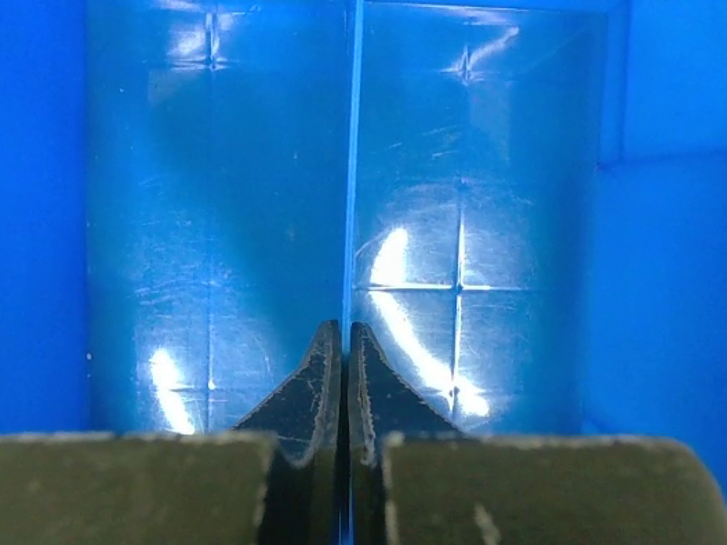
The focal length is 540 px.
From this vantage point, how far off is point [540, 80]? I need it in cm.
18.2 centimetres

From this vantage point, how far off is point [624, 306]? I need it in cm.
17.7 centimetres

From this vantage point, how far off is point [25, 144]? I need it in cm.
14.5 centimetres

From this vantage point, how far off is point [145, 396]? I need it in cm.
18.2 centimetres

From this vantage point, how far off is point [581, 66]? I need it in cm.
18.2 centimetres

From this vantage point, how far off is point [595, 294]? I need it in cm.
19.0 centimetres

